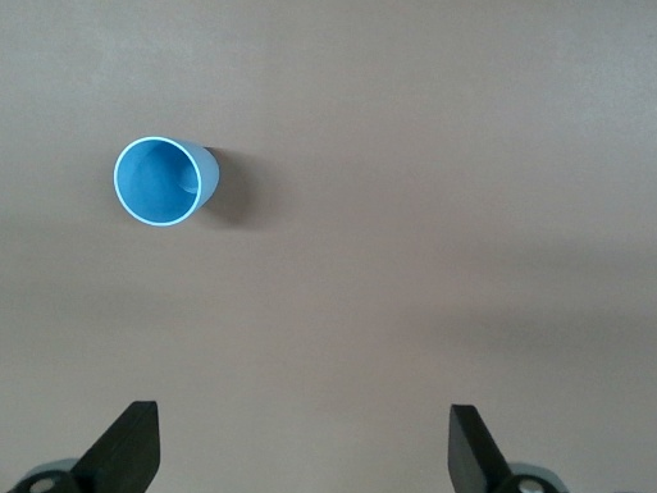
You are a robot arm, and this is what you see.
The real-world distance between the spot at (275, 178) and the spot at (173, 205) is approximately 110 mm.
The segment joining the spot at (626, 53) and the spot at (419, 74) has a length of 209 mm.
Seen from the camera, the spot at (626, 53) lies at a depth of 483 mm.
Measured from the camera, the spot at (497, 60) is 493 mm away.
